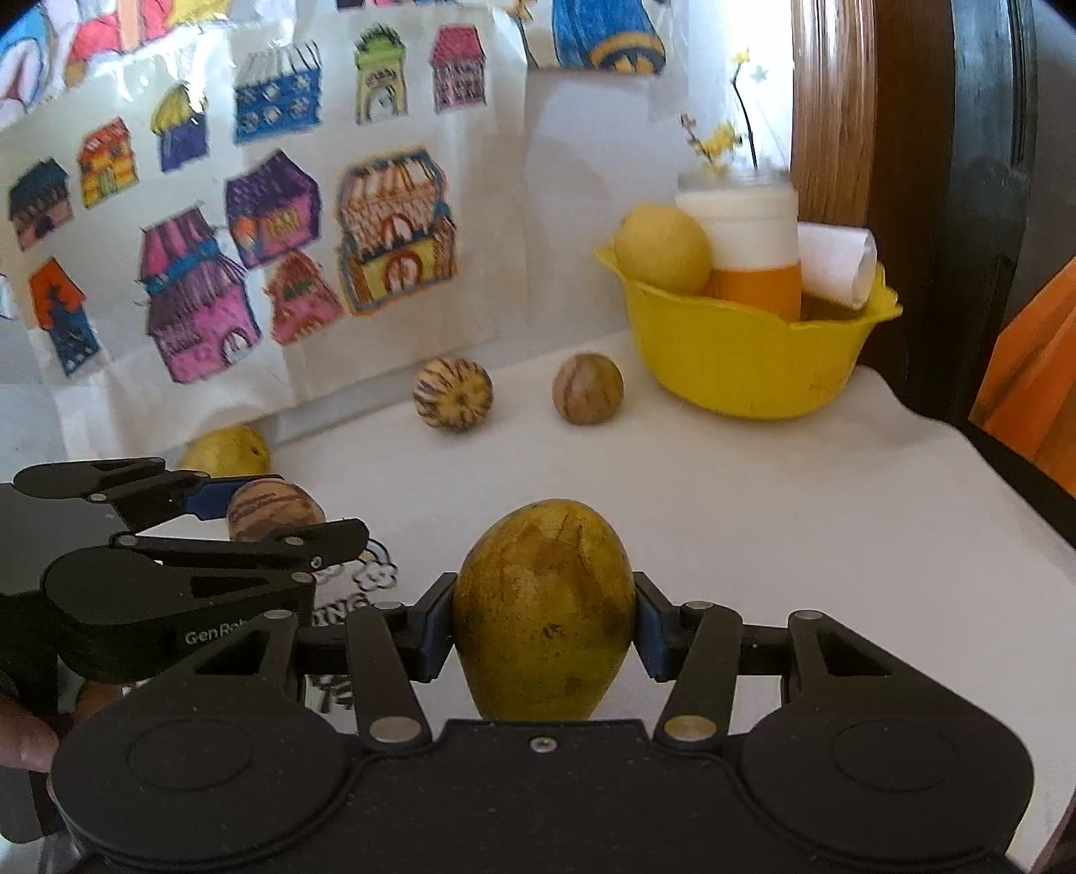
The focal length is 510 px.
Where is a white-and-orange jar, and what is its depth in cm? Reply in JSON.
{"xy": [754, 248], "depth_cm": 26.5}
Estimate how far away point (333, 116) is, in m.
0.232
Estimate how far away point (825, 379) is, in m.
0.281
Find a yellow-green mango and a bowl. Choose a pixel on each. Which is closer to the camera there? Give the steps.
Yellow-green mango: at (543, 613), depth ≈ 10.7 cm
Bowl: at (746, 356), depth ≈ 26.8 cm
Compare the depths: 10.7 < 26.8
Closer to the camera: yellow-green mango
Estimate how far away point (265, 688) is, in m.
0.059
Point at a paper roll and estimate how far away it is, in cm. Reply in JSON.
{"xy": [837, 259], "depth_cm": 28.0}
